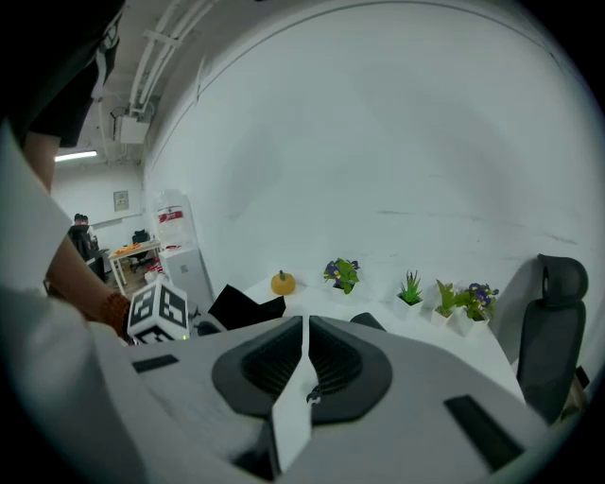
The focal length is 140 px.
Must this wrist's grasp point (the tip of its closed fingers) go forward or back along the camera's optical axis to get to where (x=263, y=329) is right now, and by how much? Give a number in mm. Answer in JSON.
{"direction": "back", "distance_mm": 21}

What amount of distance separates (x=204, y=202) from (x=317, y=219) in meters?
0.85

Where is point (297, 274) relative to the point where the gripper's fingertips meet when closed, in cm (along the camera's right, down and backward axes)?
(-2.0, 7.6, -49.3)

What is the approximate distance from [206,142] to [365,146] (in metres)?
1.00

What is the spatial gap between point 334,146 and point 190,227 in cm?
121.9

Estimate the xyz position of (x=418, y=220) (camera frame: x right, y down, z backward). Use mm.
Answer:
(334, -69, -348)

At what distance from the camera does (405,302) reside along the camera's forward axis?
33.7cm

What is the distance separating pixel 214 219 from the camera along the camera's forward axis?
0.83 metres

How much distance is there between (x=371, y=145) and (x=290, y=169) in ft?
0.97

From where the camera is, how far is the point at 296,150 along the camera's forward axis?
0.47 m

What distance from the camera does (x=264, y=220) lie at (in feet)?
2.04

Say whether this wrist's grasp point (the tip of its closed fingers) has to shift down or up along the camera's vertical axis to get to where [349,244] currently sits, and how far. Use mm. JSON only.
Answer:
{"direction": "up", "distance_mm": 53}

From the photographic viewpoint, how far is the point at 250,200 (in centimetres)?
63.7

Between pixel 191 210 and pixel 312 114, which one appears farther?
pixel 191 210

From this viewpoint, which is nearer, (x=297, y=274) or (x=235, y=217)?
(x=297, y=274)

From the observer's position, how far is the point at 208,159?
2.459 feet

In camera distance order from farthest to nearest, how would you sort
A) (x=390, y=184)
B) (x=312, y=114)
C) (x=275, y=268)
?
(x=275, y=268) > (x=312, y=114) > (x=390, y=184)

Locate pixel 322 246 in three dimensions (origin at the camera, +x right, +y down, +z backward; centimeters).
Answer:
(7.0, 0.7, -51.4)

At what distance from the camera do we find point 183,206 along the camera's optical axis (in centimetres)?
95.1

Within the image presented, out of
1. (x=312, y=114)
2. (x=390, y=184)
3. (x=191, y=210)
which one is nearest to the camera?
(x=390, y=184)

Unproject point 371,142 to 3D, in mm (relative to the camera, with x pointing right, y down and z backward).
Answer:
(208, -312, -356)

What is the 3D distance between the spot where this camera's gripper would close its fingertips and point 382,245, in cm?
40.2

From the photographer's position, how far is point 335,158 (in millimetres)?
421

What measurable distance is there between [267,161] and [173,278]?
1.08 metres

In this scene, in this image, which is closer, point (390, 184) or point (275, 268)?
point (390, 184)

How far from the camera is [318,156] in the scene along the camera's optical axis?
0.45m

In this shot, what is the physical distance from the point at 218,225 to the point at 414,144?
101.4 centimetres
